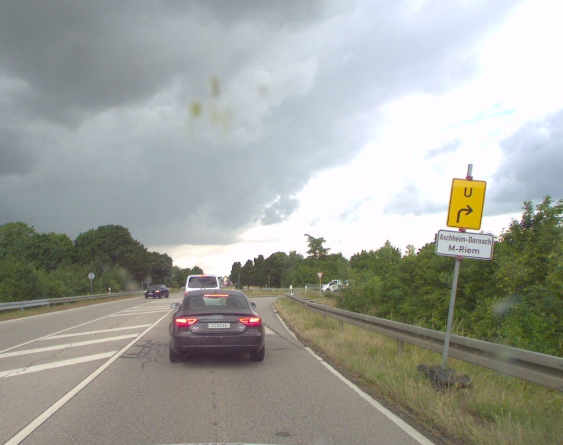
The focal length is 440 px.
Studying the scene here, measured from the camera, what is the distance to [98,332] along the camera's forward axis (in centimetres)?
1268

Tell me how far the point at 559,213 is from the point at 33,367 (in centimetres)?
2197

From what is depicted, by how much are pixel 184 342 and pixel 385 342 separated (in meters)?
4.04

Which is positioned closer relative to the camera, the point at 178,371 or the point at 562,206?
the point at 178,371

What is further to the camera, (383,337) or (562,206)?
(562,206)

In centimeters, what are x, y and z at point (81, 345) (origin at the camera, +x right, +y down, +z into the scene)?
(-505, 302, 1001)

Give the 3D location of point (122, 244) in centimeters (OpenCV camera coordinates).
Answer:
(-2722, 350, 7038)

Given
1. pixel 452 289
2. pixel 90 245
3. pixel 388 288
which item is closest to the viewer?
pixel 452 289

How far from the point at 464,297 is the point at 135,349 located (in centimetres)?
2085

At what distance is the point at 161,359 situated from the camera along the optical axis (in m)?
8.13

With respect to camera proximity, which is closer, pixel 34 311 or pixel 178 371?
pixel 178 371

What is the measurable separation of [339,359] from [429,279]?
22005mm

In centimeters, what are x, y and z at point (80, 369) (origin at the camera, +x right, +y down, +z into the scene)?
(-356, 255, 696)

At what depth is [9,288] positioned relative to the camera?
22.6 m

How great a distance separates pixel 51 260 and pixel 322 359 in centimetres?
6163

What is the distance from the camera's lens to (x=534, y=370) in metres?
4.76

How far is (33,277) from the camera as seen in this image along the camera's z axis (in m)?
27.2

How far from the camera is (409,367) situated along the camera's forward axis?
613cm

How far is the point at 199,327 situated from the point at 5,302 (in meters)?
20.1

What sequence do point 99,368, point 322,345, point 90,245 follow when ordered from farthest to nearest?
point 90,245
point 322,345
point 99,368

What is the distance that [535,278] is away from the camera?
20.2 m

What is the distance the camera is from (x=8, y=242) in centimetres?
6827

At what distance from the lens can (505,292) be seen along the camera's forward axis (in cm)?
2166
